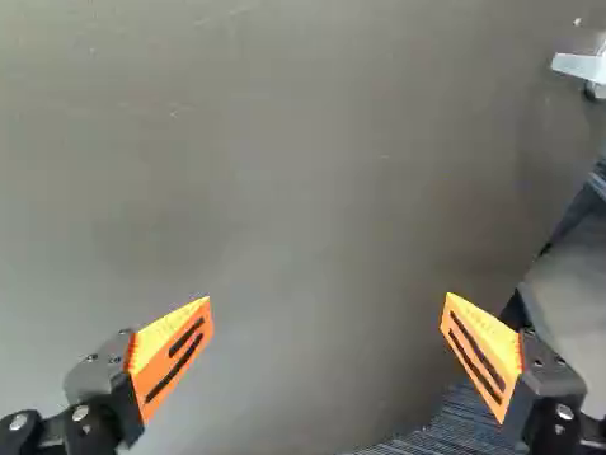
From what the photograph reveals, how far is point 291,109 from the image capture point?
0.29m

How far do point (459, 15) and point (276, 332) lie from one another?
17.50 inches

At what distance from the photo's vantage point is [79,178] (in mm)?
281

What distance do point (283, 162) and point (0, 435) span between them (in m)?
0.26

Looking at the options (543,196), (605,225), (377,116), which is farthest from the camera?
(605,225)

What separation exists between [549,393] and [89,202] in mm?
354

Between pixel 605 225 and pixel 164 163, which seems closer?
pixel 164 163

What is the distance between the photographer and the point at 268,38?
0.25m

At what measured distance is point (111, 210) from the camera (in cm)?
30.2

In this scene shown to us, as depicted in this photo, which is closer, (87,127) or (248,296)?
(87,127)

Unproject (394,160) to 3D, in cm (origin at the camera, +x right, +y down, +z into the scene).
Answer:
(10.4, -7.6, 34.1)

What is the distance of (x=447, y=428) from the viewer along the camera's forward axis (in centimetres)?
90.2

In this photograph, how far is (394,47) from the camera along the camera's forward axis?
0.28m

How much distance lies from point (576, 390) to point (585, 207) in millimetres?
1491

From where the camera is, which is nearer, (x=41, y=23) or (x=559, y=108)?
(x=41, y=23)

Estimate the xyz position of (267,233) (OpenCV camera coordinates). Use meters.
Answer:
(-0.041, 0.007, 0.358)

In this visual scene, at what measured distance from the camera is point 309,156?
316mm

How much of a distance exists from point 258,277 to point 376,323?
24.4 centimetres

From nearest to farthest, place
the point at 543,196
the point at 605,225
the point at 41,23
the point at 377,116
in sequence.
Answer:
the point at 41,23 → the point at 377,116 → the point at 543,196 → the point at 605,225

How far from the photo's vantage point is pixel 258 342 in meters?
0.47

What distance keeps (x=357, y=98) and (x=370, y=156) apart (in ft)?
0.21

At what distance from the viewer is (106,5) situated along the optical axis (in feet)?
0.72

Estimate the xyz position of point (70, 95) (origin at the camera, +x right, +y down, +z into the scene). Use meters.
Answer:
(-0.179, -0.101, 0.245)
